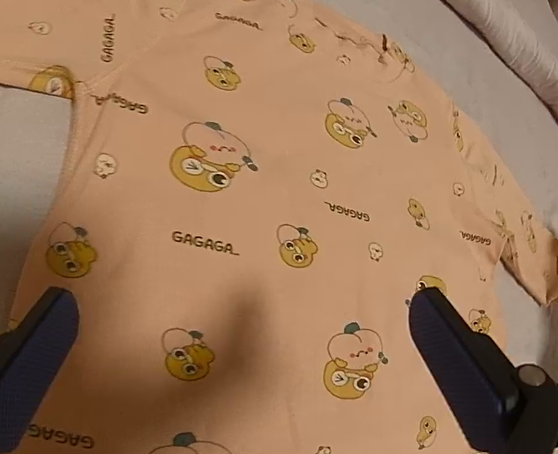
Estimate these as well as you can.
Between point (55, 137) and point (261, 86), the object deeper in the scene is point (261, 86).
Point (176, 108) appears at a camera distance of 0.19 m.
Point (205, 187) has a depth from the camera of 0.19 m.
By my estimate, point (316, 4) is 0.29 m from the camera.
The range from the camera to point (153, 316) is 0.16 m.
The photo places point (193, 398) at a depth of 0.16 m.
